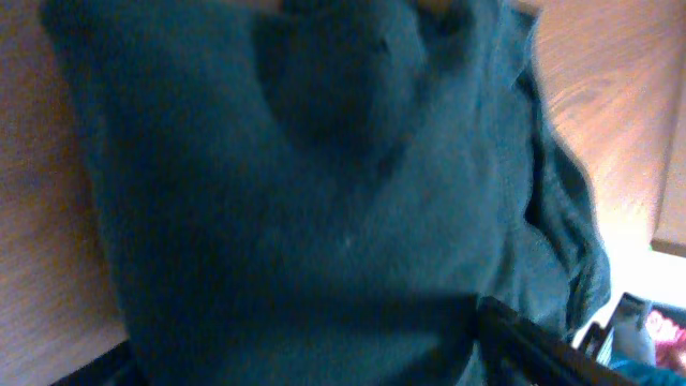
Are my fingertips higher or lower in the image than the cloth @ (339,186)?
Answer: lower
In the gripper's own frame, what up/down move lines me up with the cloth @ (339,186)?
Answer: up by 1.3 in
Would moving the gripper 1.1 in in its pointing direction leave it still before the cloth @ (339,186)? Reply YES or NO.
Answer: NO
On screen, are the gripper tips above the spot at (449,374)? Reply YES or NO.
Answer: YES
